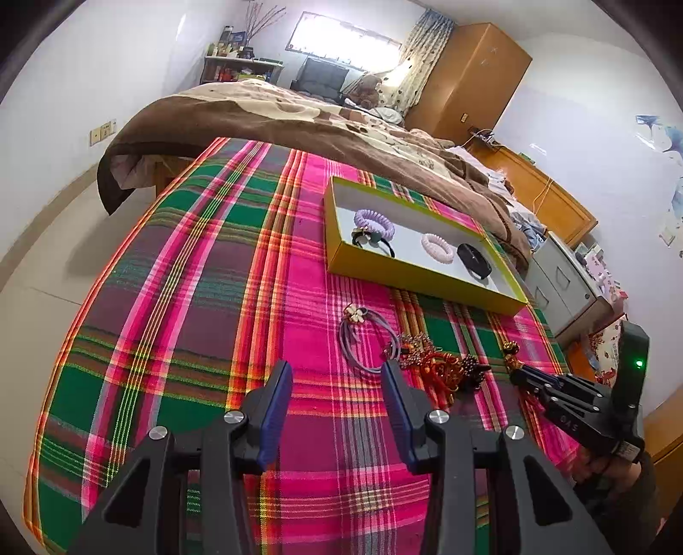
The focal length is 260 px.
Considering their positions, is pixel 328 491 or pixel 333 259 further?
pixel 333 259

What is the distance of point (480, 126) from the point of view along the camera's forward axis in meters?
1.79

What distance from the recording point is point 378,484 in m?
0.12

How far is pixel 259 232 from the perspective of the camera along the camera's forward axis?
23.3 cm

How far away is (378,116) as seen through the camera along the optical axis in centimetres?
215.1

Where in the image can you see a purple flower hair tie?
[363,337]

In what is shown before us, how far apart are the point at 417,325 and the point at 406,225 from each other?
0.18 metres

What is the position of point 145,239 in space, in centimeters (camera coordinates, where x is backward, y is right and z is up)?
(-17.2, -16.1, 4.9)

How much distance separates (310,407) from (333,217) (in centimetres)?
17.5

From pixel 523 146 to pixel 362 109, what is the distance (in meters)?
1.54

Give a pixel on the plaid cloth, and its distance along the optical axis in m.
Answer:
[170, 342], 0.135 m

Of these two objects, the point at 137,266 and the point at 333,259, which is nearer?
the point at 137,266

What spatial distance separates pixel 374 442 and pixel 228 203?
0.26 metres

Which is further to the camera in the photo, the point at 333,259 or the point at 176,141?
the point at 176,141

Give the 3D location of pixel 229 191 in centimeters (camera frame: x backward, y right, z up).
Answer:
(-26.1, -12.3, 12.1)

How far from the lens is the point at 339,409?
153 millimetres

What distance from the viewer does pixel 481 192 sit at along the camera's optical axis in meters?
1.19

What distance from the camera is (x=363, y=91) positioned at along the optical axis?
2.04 meters

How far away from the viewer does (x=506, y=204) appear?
1.24 m
